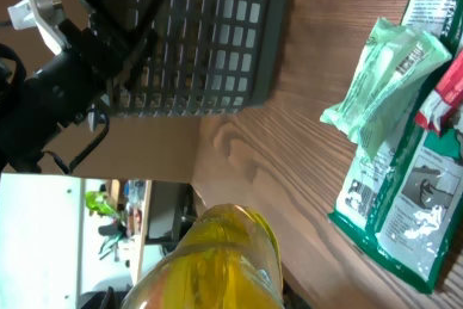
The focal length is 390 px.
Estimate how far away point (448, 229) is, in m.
0.312
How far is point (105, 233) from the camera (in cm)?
262.7
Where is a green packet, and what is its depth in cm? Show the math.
Position in the image: (405, 53)
Edges: (358, 64), (410, 103)
Span in pixels = √((410 − 358)² + (103 − 64)²) = 65 px
True span ≈ 5.8 cm
Depth = focal length × true span ÷ span in pixels = 390 × 5.8 ÷ 65 = 34.8 cm
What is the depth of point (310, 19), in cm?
52.7
